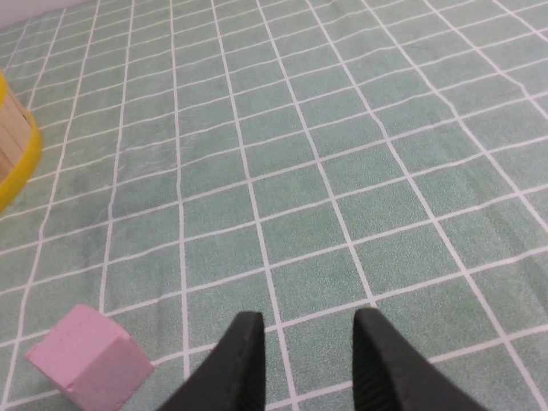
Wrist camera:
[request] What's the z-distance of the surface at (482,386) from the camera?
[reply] 0.218 m.
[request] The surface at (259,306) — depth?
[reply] 0.278 m.
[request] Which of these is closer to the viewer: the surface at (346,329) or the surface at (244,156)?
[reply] The surface at (346,329).
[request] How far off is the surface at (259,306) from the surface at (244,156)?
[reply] 0.140 m.
